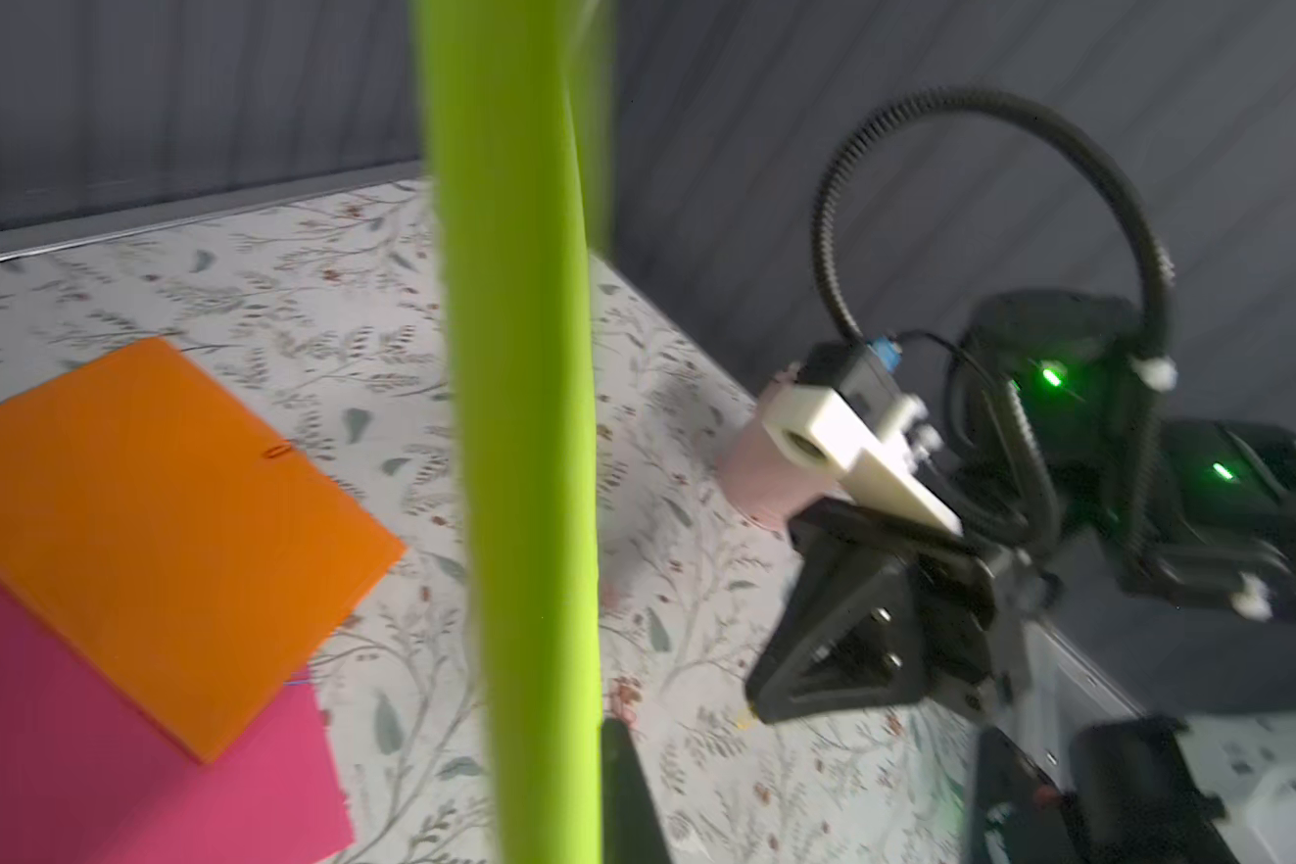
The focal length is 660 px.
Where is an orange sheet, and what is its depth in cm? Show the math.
Position in the image: (180, 545)
Edges: (15, 397), (306, 657)
Size in the image = sqrt((306 - 15)**2 + (657 - 397)**2) = 390 px
Actual size ~ 21.1 cm
Depth = focal length * actual size / size in the image = 660 * 21.1 / 390 = 35.7 cm
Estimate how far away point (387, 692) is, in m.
0.36
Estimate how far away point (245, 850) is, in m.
0.29
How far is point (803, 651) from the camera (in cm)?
27.8
